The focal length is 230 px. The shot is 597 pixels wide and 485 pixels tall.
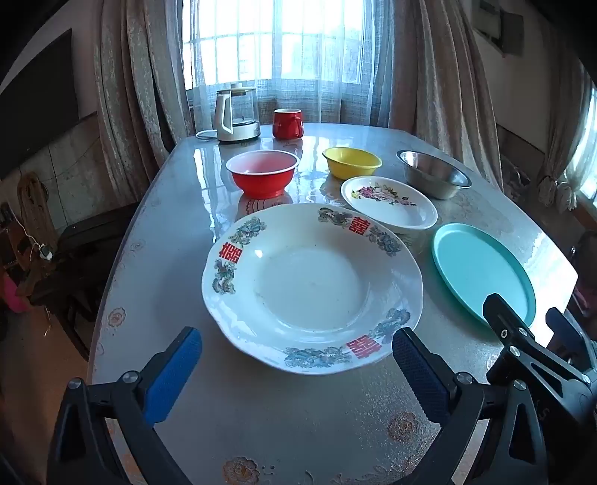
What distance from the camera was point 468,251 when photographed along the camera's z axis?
0.272 m

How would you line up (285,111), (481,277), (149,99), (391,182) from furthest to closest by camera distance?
1. (149,99)
2. (285,111)
3. (391,182)
4. (481,277)

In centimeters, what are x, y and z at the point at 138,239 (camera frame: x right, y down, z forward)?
(-23.5, -3.1, 28.2)

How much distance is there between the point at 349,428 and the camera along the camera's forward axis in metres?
0.134

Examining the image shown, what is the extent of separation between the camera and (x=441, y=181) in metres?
0.339

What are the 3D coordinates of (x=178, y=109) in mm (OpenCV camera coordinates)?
(-517, -662, 748)

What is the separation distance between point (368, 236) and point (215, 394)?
0.218 metres

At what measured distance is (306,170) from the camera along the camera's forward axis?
1.436ft

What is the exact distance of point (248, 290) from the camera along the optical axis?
0.206 m

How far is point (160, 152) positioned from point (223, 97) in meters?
0.528

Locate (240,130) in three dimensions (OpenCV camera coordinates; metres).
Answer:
(-0.156, -0.365, 0.559)

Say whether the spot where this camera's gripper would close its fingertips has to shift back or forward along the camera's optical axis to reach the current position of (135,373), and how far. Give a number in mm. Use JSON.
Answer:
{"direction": "back", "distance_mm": 69}

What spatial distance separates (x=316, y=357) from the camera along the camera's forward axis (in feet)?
0.475

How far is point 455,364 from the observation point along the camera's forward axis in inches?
6.43

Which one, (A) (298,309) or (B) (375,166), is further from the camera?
(B) (375,166)

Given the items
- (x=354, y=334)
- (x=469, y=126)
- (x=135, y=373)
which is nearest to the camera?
(x=135, y=373)

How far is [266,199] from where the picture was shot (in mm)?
350

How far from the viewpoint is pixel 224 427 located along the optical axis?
0.132 meters

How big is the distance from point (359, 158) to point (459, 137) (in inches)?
36.86

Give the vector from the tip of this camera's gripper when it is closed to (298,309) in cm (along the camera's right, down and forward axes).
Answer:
(0.2, 0.9, 7.1)

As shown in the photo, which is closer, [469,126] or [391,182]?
[391,182]

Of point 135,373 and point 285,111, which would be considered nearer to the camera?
point 135,373

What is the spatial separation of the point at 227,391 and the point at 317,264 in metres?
0.153

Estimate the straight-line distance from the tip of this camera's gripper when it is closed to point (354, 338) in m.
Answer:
0.060

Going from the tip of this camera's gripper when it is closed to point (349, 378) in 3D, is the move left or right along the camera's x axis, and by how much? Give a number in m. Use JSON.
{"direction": "right", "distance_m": 0.043}

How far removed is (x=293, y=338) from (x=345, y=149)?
41.5 centimetres

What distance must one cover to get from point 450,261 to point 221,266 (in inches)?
10.93
